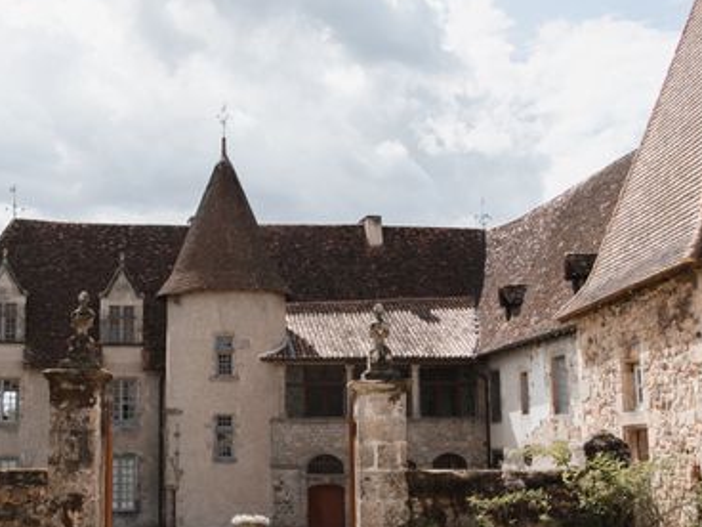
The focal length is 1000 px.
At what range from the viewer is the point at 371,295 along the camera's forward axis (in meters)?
28.6

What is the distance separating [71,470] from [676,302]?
26.0 ft

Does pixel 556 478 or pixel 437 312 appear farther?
pixel 437 312

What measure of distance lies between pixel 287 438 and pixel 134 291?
6.07m

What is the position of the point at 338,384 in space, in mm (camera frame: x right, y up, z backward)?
(-328, -3121, -25810)

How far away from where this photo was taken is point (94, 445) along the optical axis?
1025cm

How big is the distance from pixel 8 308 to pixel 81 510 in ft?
57.4

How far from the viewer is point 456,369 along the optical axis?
26254 mm

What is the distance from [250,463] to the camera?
25009 millimetres

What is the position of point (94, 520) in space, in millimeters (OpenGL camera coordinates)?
(-2665, -2671, -10191)

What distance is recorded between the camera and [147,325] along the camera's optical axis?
27.3m

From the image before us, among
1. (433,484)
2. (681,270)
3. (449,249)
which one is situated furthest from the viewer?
(449,249)

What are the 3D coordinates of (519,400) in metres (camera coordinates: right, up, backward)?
(3.79, -3.08, -22.96)

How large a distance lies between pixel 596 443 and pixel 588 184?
42.7 feet

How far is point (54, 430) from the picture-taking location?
1032 centimetres

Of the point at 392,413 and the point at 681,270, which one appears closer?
the point at 392,413

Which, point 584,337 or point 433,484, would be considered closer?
point 433,484

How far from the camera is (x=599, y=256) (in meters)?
16.8

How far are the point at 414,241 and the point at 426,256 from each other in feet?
2.31

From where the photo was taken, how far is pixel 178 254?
2835 centimetres

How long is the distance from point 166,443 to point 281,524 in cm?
353

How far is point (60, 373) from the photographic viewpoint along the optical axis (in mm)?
10259

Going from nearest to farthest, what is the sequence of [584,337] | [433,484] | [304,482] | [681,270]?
[433,484] < [681,270] < [584,337] < [304,482]
